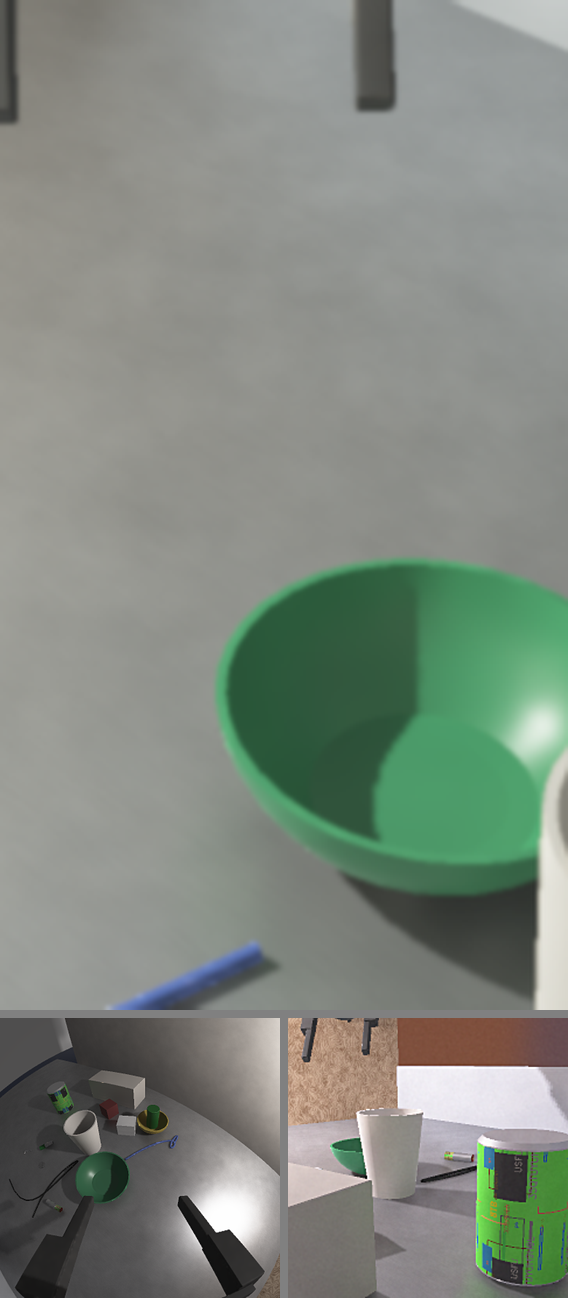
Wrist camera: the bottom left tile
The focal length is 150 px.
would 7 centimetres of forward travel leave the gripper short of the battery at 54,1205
Yes.
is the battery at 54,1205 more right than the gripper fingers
No.
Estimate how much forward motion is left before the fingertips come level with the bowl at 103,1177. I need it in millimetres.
201 millimetres.
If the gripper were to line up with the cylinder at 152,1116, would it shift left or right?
Right.
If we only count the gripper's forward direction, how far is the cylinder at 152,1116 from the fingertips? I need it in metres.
0.255 metres.
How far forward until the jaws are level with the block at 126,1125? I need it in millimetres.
261 millimetres.
